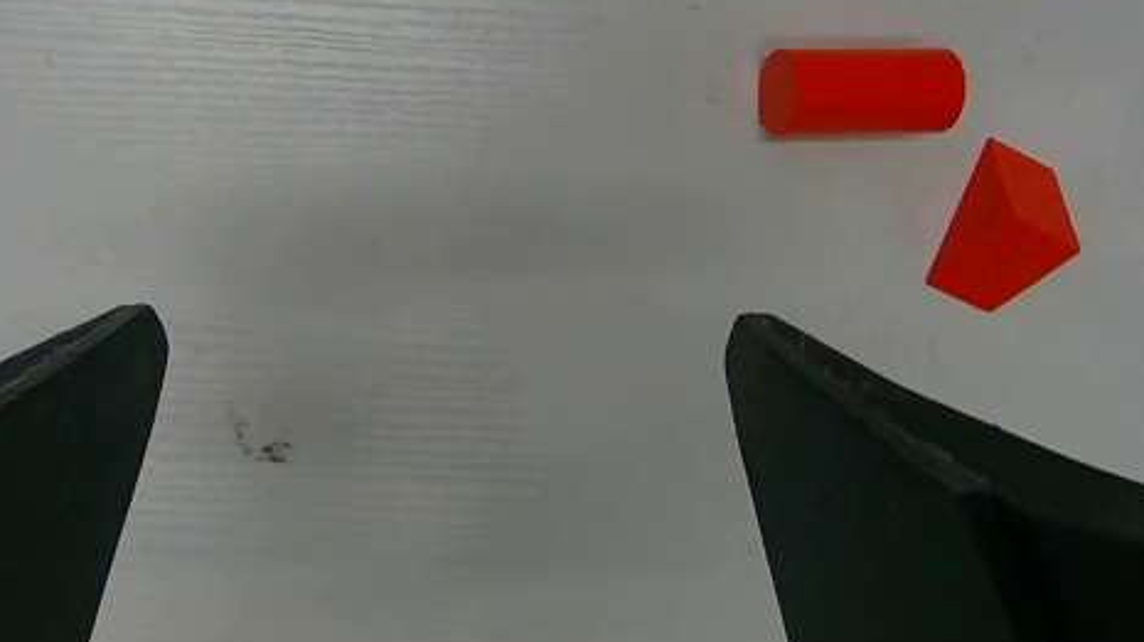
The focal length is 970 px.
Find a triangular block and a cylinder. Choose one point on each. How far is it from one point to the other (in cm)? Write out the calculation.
Triangular block: at (997, 229), depth ≈ 26.8 cm
Cylinder: at (862, 89), depth ≈ 25.5 cm
Difference in the image plane ≈ 5.8 cm
Depth difference = 26.8 - 25.5 = 1.3 cm
Distance = √(difference in the image plane² + depth difference²) = √(5.8² + 1.3²) = 5.9 cm
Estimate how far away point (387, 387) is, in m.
0.265
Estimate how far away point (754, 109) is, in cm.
27.5
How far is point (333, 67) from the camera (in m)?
0.256
